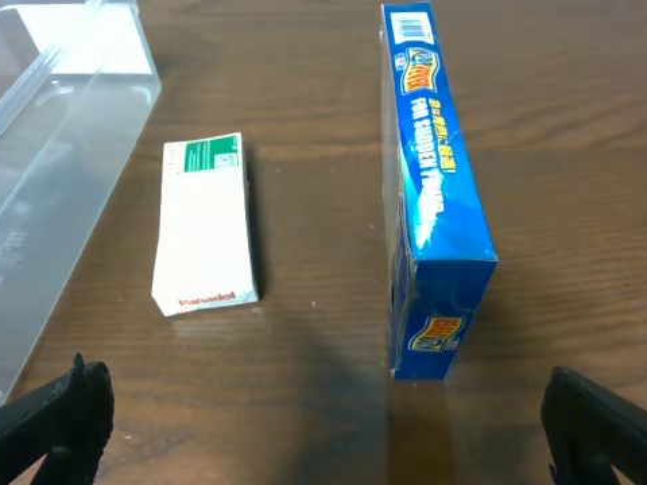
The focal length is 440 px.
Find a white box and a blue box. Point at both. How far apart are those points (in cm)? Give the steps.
White box: pixel (206, 222), depth ~ 24.4 cm
Blue box: pixel (438, 202), depth ~ 14.0 cm
Gap in the image plane ~ 10.2 cm
Depth gap = 24.4 - 14.0 = 10.4 cm
Total distance = sqrt(gap in the image plane**2 + depth gap**2) = sqrt(10.2**2 + 10.4**2) = 14.6 cm
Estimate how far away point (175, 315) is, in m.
0.24
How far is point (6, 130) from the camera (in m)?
0.20
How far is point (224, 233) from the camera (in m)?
0.24
